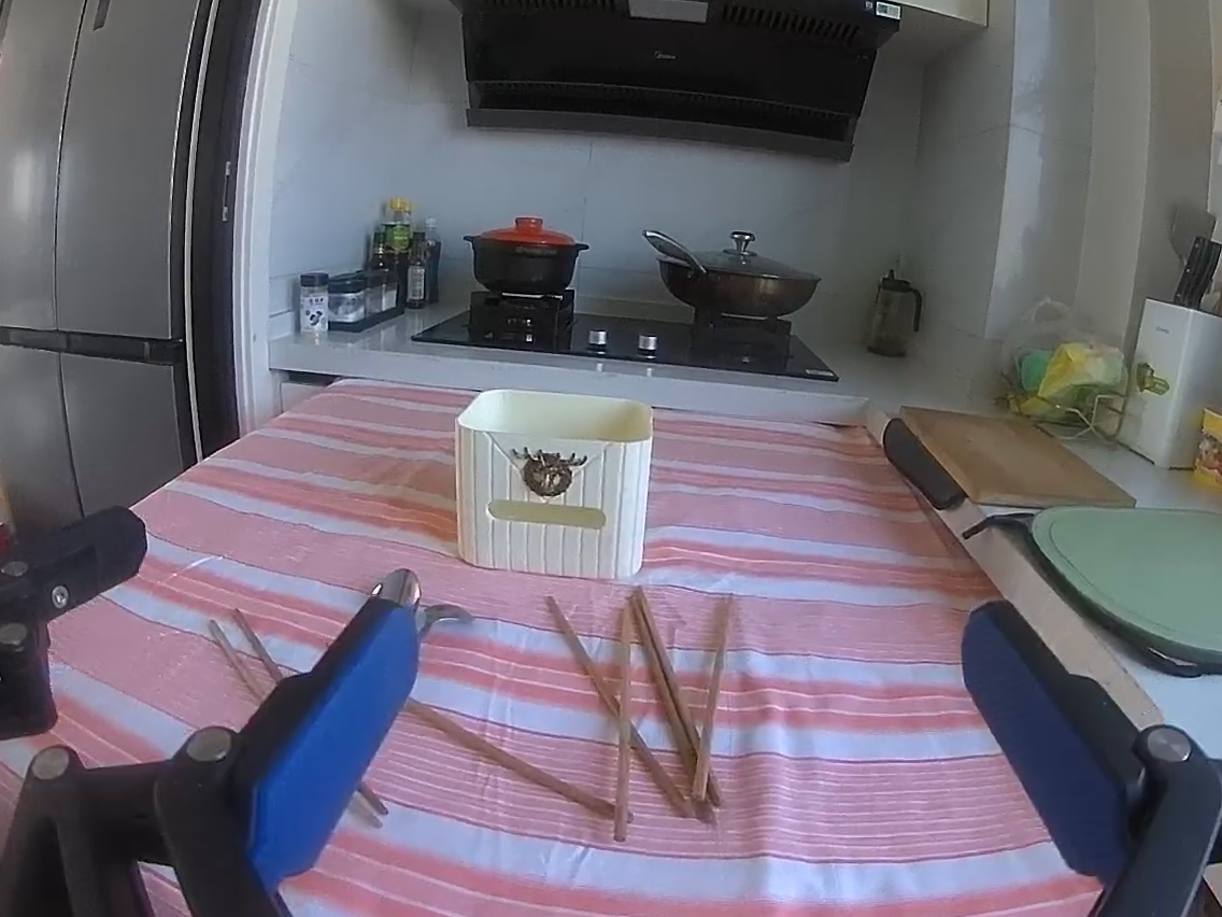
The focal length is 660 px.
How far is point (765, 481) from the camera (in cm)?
79.5
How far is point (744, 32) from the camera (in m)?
1.216
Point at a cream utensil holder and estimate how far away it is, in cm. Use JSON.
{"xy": [551, 470], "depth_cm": 51.4}
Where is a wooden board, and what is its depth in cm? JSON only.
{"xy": [1006, 461], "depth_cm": 71.9}
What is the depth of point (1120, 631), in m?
0.387
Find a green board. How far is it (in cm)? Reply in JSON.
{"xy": [1196, 587], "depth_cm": 43.8}
